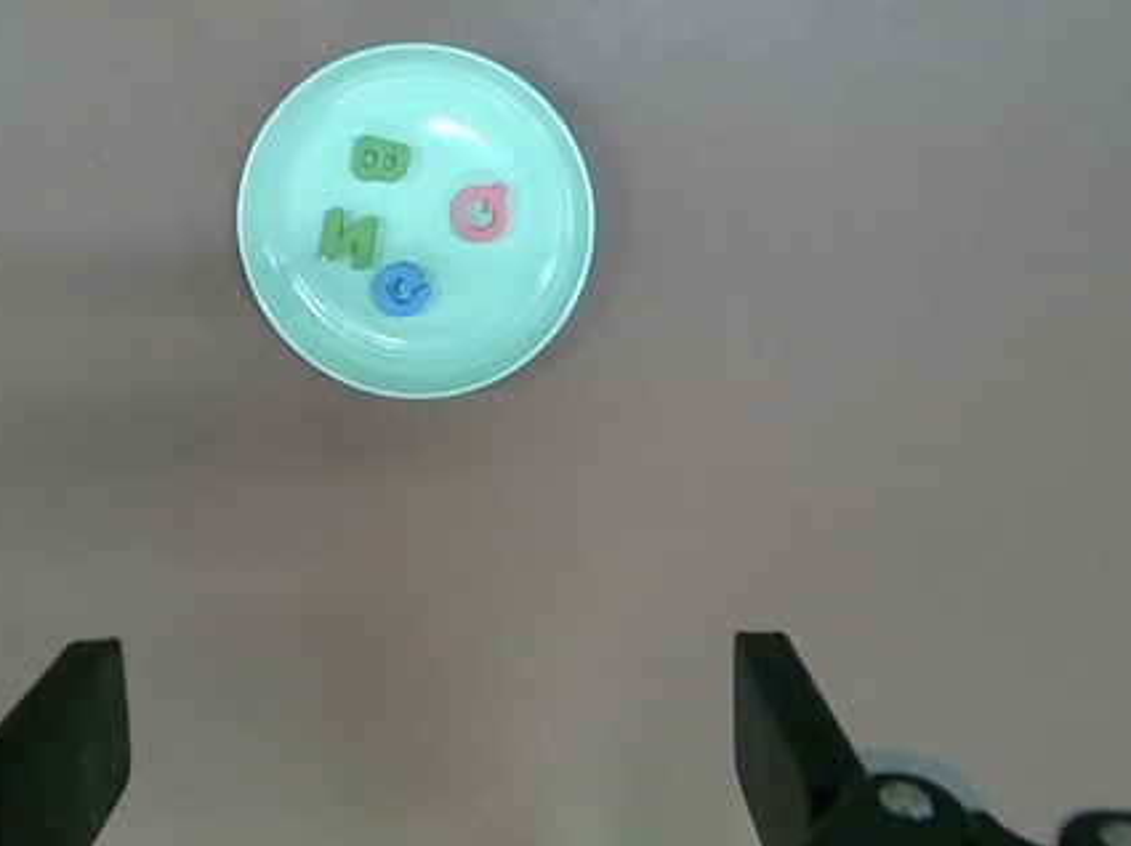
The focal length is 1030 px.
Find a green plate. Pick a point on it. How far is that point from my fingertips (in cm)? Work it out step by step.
Where the fingertips would meet: at (430, 653), depth ≈ 16.4 cm
Green plate: at (419, 192), depth ≈ 58.9 cm
Ahead = object depth - fingertip depth = 58.9 - 16.4 = 42.5 cm
Right of the fingertips ≈ -3.4 cm
Down from the fingertips ≈ -10.9 cm
Straight-line distance = √(ahead² + right² + down²) = √(42.5² + (-3.4)² + (-10.9)²) = 44.0 cm
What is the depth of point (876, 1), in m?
0.570
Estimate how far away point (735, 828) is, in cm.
65.7
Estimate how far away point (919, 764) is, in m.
0.647
